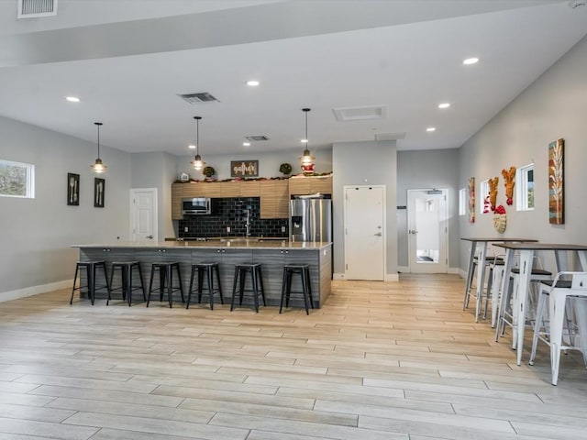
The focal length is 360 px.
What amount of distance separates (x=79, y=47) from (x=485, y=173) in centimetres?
595

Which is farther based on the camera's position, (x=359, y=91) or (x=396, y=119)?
(x=396, y=119)

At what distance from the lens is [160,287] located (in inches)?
216

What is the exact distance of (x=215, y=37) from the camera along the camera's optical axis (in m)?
2.35

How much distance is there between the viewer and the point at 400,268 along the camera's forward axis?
27.6 ft

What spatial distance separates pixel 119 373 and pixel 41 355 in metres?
1.00

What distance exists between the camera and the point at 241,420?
2.22 meters

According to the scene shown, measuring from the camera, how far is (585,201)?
3.22m

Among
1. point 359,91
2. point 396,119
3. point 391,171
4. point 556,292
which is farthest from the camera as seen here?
point 391,171

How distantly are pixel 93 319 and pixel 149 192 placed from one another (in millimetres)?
4223

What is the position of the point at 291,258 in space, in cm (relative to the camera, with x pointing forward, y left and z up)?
(516, 3, -54)

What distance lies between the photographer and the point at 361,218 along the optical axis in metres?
7.41

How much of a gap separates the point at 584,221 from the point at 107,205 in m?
7.92

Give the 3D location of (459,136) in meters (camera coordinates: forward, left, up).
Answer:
(6.91, -3.15, 1.60)

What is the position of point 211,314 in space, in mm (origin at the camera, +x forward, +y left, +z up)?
(4750, 1073, -1241)

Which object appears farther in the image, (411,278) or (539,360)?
(411,278)

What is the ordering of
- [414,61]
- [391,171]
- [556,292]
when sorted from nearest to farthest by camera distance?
1. [556,292]
2. [414,61]
3. [391,171]

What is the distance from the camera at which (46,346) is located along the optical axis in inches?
140

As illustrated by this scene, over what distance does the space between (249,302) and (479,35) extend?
420 centimetres

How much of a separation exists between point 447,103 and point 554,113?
1.44 m

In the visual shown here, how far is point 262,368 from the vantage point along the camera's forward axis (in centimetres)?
300

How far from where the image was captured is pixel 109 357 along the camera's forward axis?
128 inches

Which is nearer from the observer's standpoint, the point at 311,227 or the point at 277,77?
the point at 277,77
